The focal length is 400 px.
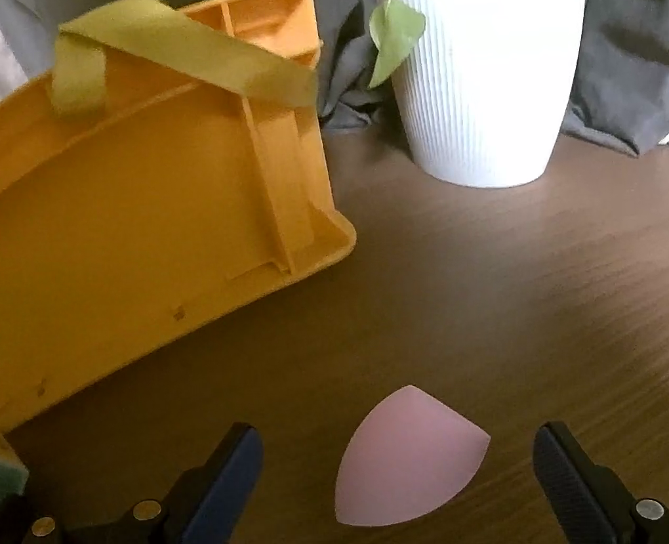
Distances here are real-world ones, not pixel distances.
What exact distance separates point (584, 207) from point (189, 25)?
0.246m

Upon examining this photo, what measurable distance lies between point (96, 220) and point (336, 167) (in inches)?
8.04

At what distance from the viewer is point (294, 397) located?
0.533 ft

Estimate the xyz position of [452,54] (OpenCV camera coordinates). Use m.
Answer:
(0.061, -0.124, 0.197)

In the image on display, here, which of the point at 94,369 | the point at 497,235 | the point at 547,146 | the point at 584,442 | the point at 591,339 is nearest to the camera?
the point at 584,442

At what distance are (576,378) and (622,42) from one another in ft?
1.046

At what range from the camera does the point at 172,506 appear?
0.071 m

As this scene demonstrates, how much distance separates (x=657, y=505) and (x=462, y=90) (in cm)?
22.4

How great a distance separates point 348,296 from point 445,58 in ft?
0.474

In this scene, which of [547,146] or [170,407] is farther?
[547,146]

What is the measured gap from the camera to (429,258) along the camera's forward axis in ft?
0.701

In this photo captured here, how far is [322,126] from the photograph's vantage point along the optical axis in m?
0.376

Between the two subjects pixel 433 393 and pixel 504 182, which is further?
pixel 504 182

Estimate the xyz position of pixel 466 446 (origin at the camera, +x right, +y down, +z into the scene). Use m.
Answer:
(0.038, 0.051, 0.107)

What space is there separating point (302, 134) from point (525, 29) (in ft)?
0.446

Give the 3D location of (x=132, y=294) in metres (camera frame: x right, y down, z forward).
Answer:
(-0.098, 0.008, 0.178)

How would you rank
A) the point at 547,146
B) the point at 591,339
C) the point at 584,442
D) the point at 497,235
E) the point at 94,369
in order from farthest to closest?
the point at 547,146, the point at 497,235, the point at 94,369, the point at 591,339, the point at 584,442

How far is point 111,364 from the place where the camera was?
17.6 centimetres

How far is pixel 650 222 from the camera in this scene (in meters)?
0.208

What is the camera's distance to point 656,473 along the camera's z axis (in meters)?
0.100

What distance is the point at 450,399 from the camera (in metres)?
0.148

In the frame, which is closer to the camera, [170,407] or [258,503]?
[258,503]

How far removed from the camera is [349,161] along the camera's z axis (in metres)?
0.321
